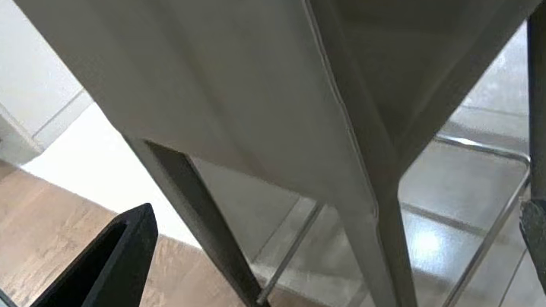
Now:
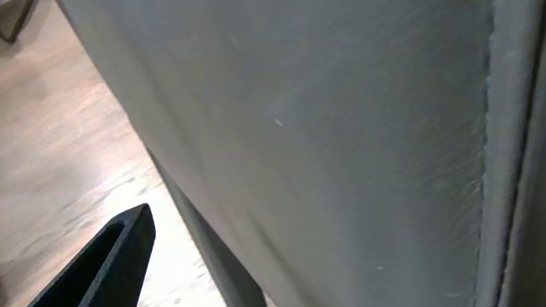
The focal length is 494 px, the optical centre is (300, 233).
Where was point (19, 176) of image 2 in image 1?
out of view
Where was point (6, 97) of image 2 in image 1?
out of view
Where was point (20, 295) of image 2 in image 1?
out of view
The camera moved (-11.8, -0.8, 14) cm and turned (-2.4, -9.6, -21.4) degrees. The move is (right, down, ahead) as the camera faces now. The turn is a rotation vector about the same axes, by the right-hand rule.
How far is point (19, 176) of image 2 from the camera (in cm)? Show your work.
In image 1: out of view, so can't triangulate
Depth by eye ≈ 133.0 cm
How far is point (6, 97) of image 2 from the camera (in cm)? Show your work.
In image 1: out of view, so can't triangulate
Depth by eye ≈ 166.3 cm
